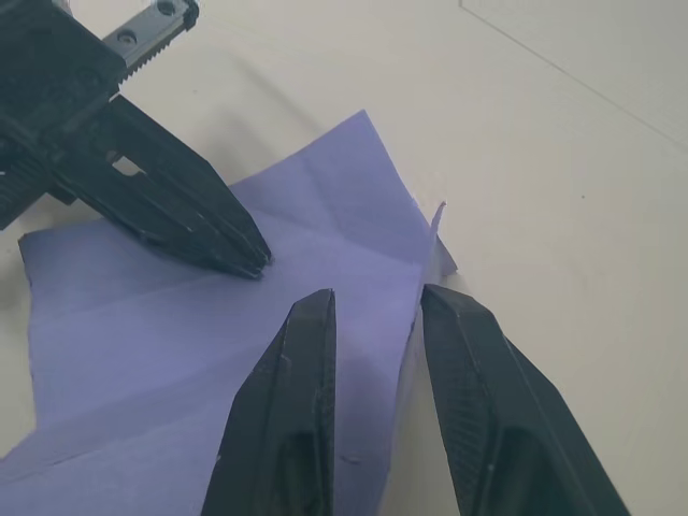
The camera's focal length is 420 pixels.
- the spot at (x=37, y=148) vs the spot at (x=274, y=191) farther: The spot at (x=274, y=191)
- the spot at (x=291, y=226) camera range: 15.1 cm
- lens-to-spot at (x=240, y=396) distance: 6.5 cm
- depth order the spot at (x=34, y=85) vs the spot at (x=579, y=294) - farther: The spot at (x=579, y=294)
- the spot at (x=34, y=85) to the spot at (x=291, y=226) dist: 8.4 cm
